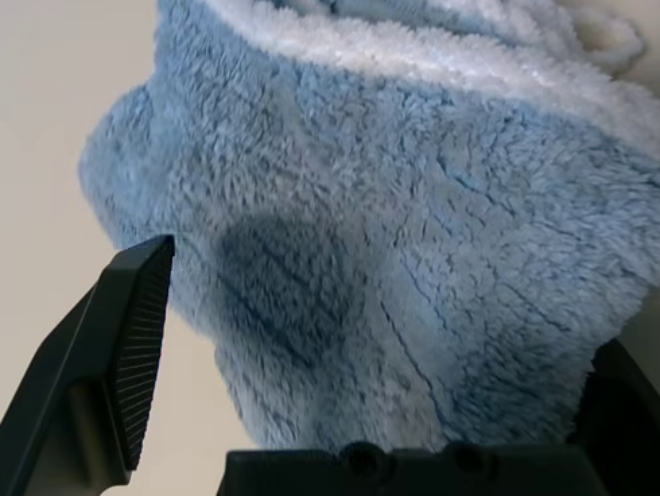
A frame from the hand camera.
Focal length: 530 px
What's the range from the camera to the point at <18, 436> in cm? Answer in JSON.
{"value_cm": 7}
Measure how far the point at <271, 89> and the point at <495, 337> are from each other. Give it in cm. Answer in JSON.
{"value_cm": 8}
Let me check the distance from the point at <559, 423> to the point at <295, 208>. Give it in cm. Answer in JSON.
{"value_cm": 7}
Does the point at <271, 89> appear closer to the camera than the point at <495, 337> in this picture? Answer in JSON.
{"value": false}
farther from camera: the point at <520, 406> or the point at <295, 208>? Answer in JSON.
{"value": "point at <295, 208>"}
